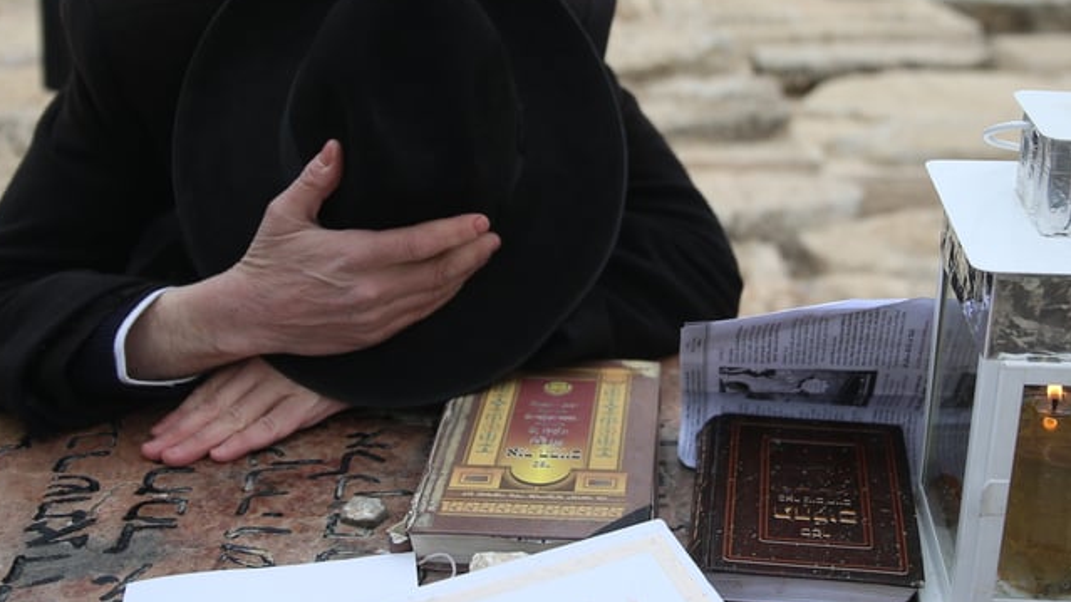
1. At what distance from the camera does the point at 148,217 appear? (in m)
Approximately 1.243 m.
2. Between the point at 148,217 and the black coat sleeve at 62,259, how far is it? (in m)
I'd say 0.083 m.
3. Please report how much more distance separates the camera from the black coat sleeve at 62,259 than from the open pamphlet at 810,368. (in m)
Roughly 0.163 m.
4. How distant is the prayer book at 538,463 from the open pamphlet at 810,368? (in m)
Roughly 0.187 m.
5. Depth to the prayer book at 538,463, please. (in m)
I'd estimate 1.012 m.
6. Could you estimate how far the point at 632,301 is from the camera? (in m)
That's 1.186 m.
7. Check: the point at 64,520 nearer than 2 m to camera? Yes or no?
yes
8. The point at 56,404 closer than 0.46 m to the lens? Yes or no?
no
